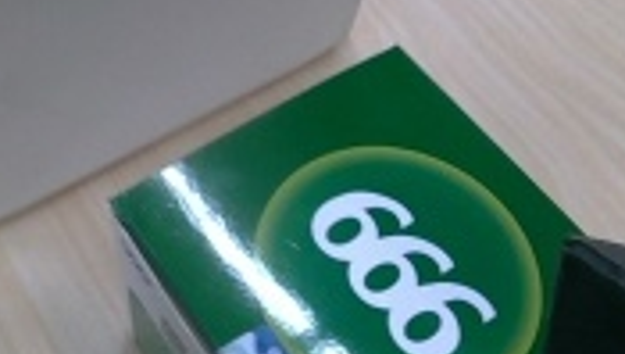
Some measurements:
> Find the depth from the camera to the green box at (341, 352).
approx. 141mm
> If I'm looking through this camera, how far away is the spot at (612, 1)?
approx. 302mm
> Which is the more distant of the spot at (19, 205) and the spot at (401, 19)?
the spot at (401, 19)
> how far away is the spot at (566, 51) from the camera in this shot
approx. 288mm
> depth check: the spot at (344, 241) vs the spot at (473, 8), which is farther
the spot at (473, 8)
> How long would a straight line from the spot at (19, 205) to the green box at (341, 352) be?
approx. 122mm
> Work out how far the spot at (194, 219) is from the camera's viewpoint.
approx. 150mm
